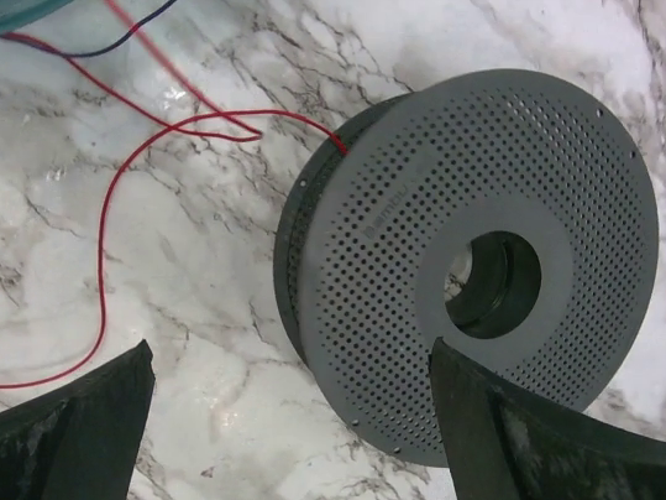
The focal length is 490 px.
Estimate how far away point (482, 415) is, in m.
0.103
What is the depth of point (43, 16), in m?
0.221
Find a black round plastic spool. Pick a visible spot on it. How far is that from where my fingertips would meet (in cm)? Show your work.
Where the fingertips would meet: at (289, 356), depth: about 14.9 cm
Black round plastic spool: at (505, 166), depth: about 22.4 cm
Forward = object depth - fingertip depth = 22.4 - 14.9 = 7.5 cm
Right of the fingertips: about 9.7 cm
Down from the fingertips: about -7.8 cm
Straight-line distance = sqrt(forward^2 + right^2 + down^2) = sqrt(7.5^2 + 9.7^2 + (-7.8)^2) = 14.5 cm
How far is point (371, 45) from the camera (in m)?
0.261
